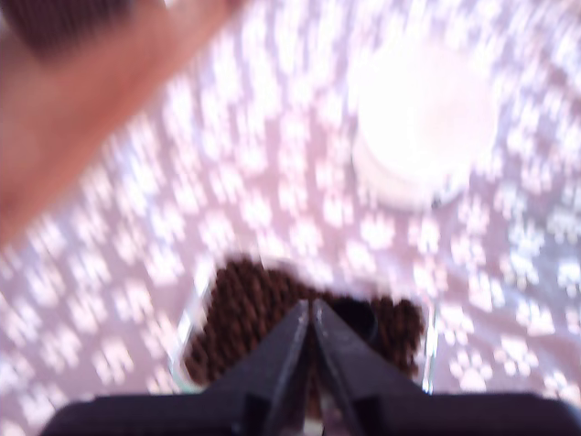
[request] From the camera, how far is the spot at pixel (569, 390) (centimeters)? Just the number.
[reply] 33.6
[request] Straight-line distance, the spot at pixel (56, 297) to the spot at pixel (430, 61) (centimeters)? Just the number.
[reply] 41.4
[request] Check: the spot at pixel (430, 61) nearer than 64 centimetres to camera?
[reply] Yes
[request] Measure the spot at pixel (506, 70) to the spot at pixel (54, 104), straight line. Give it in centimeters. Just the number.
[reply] 53.3
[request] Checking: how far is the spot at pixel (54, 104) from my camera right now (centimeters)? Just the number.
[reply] 48.9
